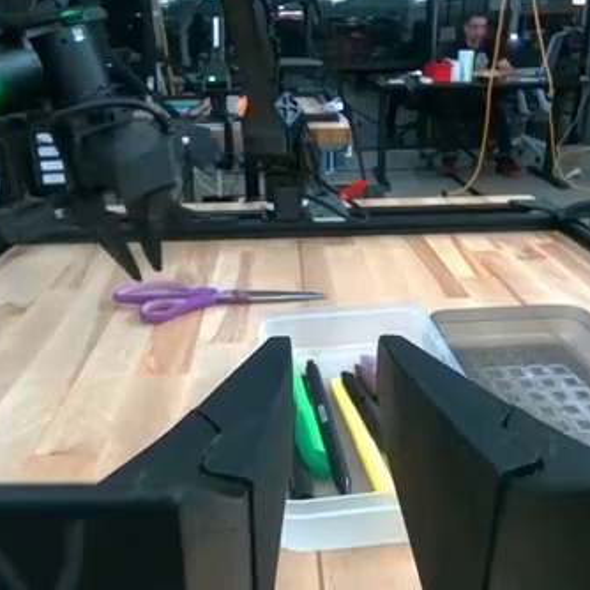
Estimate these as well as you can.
The remaining forward travel before the fingers are even with the black pen near (x=317, y=387) is 10.2 in.
In the gripper frame, the vertical correction needed to align with the black pen near (x=317, y=387) is 6.5 in down.
